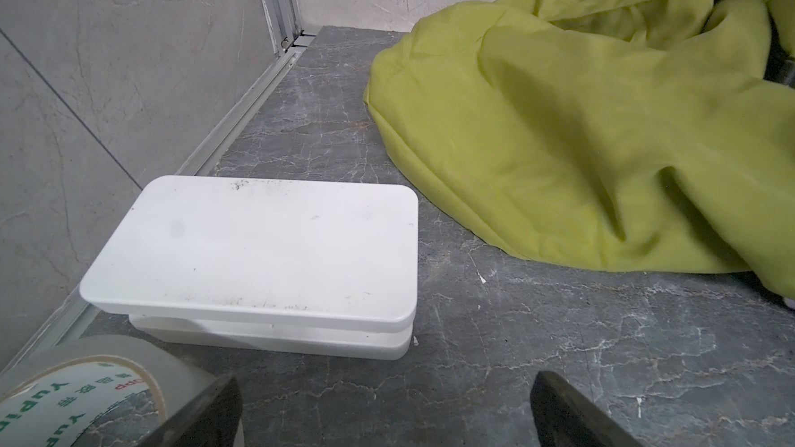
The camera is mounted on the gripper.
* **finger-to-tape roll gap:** 13.6cm
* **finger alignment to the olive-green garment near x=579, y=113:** Right 10.4cm and up 6.7cm
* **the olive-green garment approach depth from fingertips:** 10.4cm
